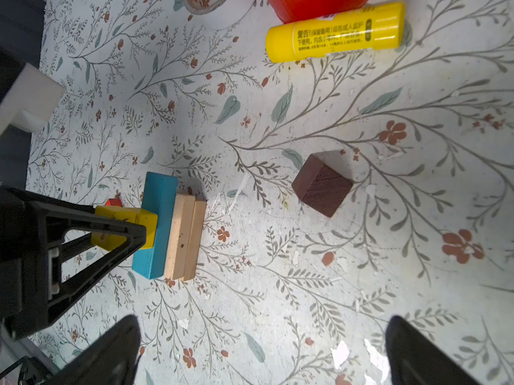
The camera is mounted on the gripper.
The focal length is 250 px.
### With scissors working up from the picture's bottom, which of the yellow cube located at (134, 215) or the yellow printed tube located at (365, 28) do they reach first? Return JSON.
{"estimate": "the yellow cube"}

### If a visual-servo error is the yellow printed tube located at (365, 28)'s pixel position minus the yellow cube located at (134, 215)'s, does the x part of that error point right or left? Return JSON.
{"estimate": "right"}

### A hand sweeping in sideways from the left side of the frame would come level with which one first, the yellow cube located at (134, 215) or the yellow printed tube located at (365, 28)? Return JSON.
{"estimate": "the yellow cube"}

